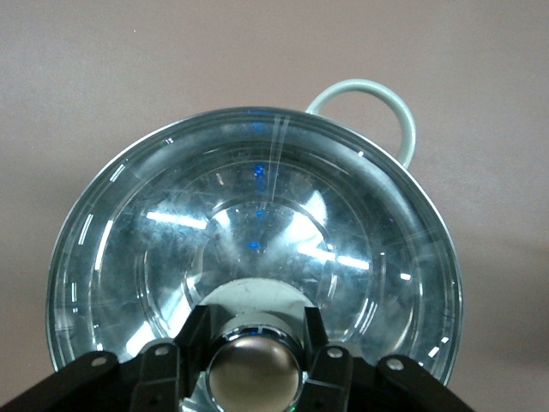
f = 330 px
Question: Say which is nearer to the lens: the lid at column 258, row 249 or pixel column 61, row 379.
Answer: pixel column 61, row 379

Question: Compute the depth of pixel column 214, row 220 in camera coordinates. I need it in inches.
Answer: about 8.0 inches

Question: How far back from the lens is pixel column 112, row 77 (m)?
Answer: about 0.307 metres

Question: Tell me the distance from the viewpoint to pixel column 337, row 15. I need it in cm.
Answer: about 31.0 centimetres

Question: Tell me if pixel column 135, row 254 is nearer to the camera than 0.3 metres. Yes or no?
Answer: yes

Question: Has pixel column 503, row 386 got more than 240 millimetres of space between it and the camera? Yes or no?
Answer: yes

